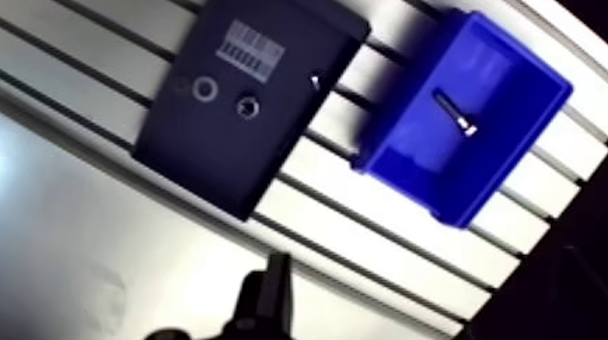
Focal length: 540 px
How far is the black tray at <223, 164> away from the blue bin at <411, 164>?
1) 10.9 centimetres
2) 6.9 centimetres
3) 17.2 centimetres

3

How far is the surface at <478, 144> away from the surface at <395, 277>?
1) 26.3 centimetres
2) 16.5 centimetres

2

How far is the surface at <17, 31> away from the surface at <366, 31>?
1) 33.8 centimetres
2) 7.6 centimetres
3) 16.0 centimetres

1

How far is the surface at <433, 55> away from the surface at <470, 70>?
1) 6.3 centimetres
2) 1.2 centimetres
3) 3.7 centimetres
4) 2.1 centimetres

1

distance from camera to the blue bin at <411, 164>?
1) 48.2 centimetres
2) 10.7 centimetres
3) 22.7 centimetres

1

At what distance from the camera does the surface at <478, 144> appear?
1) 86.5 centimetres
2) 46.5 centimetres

2

